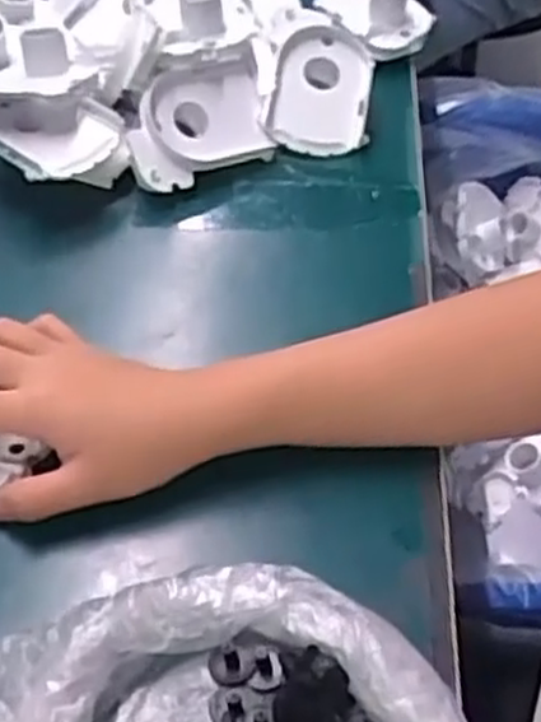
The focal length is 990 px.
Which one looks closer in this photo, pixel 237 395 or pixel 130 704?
pixel 130 704

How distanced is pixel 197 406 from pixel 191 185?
19.3cm

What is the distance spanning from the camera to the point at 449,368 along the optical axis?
1.501 ft

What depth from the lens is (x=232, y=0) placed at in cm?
65.2

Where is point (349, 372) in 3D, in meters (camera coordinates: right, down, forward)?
(0.037, 0.006, 0.461)

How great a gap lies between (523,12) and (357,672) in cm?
99.7

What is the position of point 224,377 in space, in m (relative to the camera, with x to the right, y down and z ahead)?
(-0.021, 0.008, 0.461)

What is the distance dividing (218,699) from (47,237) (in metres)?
0.297

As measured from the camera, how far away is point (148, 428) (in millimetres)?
446

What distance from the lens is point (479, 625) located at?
0.594 meters

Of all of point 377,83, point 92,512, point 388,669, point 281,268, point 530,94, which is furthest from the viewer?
point 530,94

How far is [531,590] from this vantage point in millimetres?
594

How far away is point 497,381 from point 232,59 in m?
0.282

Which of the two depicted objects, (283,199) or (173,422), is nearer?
(173,422)

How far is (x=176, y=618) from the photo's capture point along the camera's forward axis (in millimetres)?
402

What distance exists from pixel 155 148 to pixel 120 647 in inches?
11.96

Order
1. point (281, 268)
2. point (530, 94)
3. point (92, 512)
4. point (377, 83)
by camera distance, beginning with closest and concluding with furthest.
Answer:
point (92, 512) → point (281, 268) → point (377, 83) → point (530, 94)

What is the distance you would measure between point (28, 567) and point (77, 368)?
93mm

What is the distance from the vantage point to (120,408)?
0.444 metres

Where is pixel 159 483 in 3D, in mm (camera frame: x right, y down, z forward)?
(-51, 57, 455)

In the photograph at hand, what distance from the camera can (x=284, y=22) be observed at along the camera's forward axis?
630mm

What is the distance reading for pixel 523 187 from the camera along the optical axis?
920 mm
